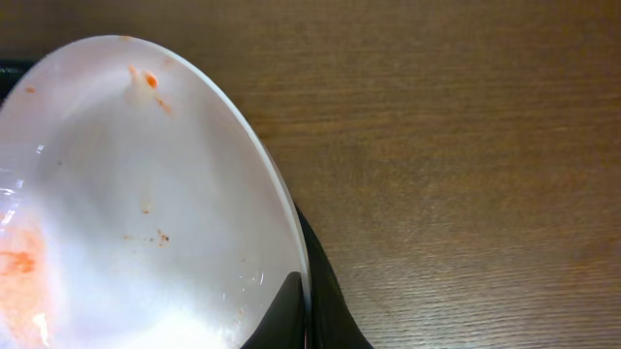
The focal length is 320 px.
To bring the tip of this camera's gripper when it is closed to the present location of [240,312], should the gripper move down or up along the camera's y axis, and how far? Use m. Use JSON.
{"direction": "down", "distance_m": 0.021}

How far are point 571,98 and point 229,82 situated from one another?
22.3 cm

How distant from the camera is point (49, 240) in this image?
6.20 inches

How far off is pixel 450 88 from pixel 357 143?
72 millimetres

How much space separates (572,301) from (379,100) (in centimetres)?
17.0

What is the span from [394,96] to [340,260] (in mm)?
106

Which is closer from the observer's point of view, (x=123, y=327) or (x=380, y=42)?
(x=123, y=327)

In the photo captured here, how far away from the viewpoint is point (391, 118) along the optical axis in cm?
19.6

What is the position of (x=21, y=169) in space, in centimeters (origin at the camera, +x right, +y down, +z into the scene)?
(-14.5, -0.2, 15.8)

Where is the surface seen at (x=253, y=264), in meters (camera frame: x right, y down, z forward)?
(-0.021, 0.036, 0.123)

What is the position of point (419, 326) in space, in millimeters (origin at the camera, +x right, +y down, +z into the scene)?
(65, 89, 182)

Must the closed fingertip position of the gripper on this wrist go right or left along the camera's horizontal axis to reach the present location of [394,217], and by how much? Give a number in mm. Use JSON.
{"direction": "right", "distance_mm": 52}

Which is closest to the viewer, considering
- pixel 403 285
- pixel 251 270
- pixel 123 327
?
pixel 251 270

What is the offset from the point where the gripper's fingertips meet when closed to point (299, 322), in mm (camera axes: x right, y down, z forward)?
(-2, -2, -26)

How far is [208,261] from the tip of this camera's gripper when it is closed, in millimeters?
57

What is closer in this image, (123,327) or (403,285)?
(123,327)

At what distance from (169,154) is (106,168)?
0.038 metres

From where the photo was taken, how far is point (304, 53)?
198mm

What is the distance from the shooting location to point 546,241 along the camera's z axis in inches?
7.59

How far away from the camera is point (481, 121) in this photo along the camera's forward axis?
7.86 inches

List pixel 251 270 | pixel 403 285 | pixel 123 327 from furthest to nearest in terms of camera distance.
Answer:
pixel 403 285 > pixel 123 327 > pixel 251 270

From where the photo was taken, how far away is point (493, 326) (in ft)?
0.605

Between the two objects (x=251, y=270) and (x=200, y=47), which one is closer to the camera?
(x=251, y=270)

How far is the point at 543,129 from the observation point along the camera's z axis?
0.662ft

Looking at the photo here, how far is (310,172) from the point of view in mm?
189

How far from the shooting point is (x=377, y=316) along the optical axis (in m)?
0.181

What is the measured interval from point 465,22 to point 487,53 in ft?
0.084
